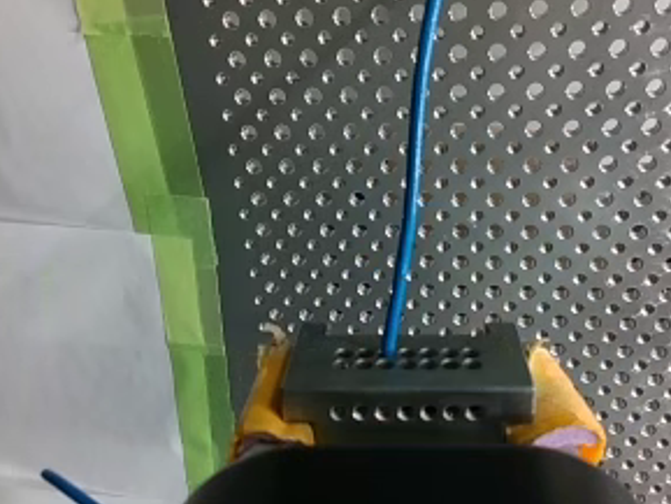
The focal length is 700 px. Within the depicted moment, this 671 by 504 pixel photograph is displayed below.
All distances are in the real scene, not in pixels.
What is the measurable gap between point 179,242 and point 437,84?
0.190 m

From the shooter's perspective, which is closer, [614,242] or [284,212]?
[614,242]

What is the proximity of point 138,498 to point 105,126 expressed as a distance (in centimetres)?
30.5

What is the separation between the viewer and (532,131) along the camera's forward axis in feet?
1.232

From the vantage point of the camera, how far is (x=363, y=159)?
0.399 meters

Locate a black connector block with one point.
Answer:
(407,372)

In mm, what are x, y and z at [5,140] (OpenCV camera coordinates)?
(-198, -67, 445)

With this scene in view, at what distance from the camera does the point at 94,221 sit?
45.7 centimetres

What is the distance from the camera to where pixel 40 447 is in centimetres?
57.5

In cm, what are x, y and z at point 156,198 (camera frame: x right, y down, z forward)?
(-10.8, -3.2, 43.9)

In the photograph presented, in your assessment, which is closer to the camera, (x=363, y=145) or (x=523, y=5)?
(x=523, y=5)

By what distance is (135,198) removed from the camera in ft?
1.452

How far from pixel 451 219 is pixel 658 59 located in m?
0.136

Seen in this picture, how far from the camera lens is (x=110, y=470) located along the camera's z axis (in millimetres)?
564

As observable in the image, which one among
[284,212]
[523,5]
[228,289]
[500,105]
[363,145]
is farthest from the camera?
[228,289]

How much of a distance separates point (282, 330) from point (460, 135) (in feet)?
0.572

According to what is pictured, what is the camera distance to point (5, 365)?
541 millimetres

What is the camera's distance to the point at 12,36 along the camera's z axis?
16.27 inches

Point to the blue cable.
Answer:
[412,189]
